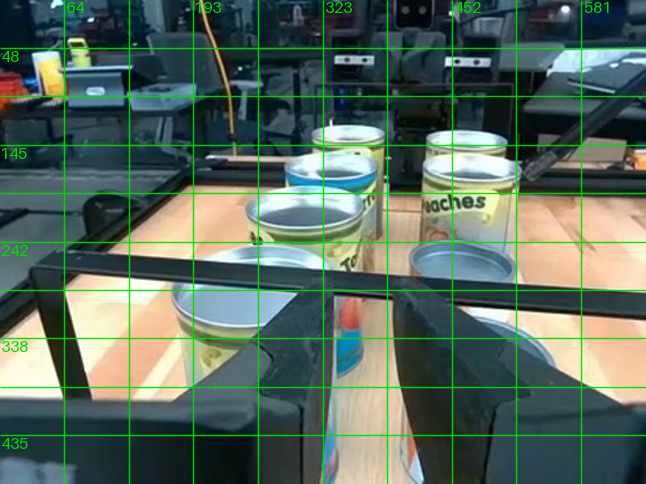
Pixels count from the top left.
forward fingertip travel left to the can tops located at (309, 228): 5.8 in
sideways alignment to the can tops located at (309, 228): left 0.5 in
